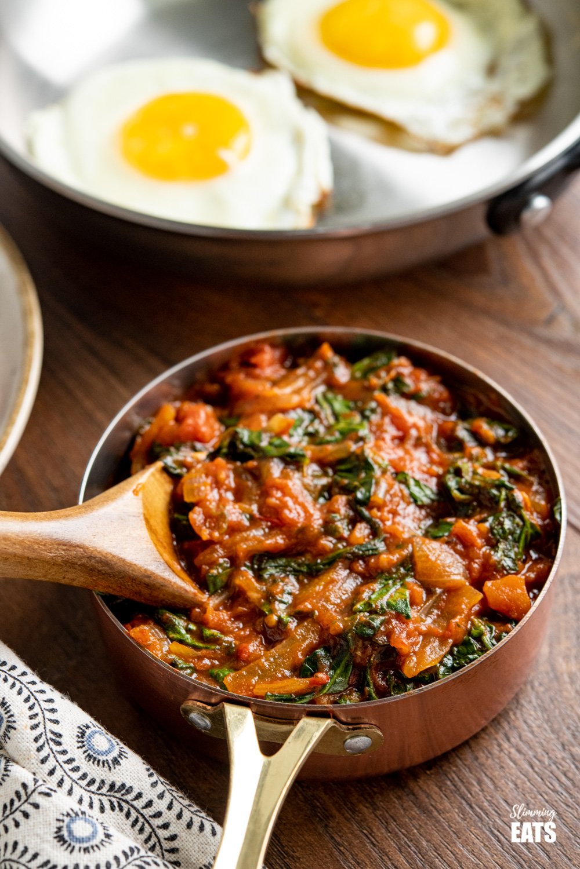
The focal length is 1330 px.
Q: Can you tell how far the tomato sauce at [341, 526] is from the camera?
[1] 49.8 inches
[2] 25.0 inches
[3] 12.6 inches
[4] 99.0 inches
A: 3
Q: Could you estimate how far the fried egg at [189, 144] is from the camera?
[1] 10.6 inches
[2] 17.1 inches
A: 2
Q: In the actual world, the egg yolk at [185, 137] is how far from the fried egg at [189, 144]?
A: 0.1 inches.
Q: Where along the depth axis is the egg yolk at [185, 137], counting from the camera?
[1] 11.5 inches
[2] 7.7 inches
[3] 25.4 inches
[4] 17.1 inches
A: 4
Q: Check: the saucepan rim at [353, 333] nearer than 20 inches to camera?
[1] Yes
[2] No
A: 1
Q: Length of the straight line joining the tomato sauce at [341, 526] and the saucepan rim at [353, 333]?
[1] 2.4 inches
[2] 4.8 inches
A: 1
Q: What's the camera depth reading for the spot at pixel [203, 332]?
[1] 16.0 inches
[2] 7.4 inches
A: 1
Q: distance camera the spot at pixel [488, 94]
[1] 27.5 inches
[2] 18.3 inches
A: 2
